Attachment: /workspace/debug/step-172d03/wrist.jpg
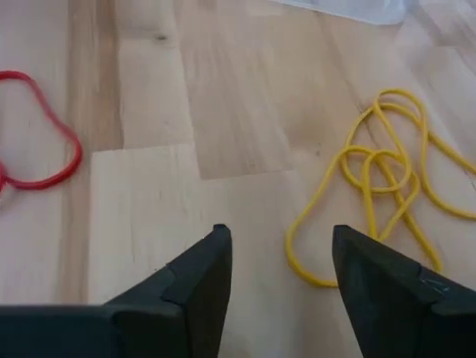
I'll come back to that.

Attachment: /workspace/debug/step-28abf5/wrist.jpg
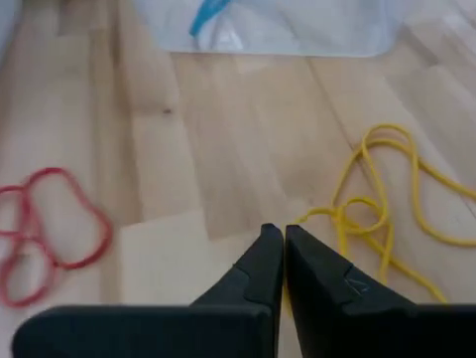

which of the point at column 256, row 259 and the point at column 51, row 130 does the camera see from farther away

the point at column 51, row 130

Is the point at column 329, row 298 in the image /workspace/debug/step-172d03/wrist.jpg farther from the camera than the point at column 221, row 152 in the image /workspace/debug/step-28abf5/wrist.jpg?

no

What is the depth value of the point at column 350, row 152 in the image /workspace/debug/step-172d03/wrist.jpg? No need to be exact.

6 inches

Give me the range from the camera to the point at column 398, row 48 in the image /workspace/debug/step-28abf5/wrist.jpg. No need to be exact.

9 inches

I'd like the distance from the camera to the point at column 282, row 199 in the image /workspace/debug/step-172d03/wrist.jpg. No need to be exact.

5 inches

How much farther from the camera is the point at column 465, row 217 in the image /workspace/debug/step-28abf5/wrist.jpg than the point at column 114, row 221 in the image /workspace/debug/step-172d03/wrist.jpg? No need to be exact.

1 inch

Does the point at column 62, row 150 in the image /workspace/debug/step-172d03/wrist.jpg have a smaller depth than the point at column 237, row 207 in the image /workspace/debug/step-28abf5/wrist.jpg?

yes

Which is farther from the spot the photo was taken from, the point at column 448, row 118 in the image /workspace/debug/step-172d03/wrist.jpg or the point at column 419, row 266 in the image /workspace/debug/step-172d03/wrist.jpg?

the point at column 448, row 118 in the image /workspace/debug/step-172d03/wrist.jpg

